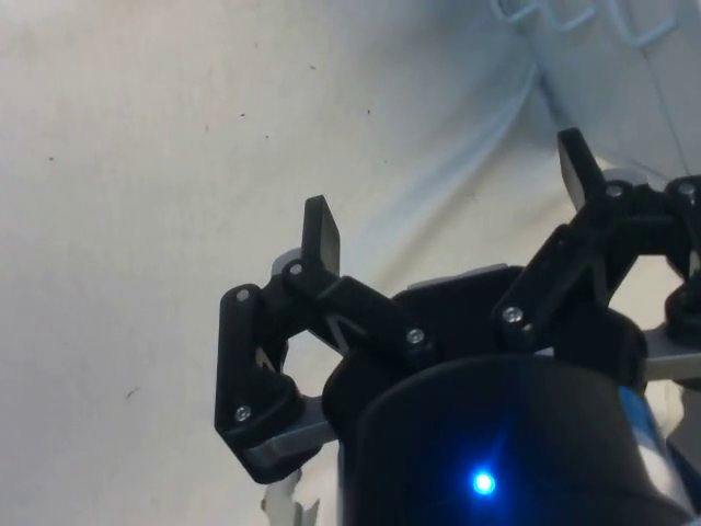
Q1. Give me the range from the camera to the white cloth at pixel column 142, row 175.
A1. 522 mm.

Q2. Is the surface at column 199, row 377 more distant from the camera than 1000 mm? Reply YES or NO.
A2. NO.

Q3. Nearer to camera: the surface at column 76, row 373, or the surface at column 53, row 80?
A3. The surface at column 53, row 80.

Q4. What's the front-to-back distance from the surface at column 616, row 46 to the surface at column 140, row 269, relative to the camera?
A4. 160 mm.

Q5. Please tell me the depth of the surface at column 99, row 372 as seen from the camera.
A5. 586 mm.

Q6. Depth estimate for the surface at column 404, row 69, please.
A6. 526 mm.

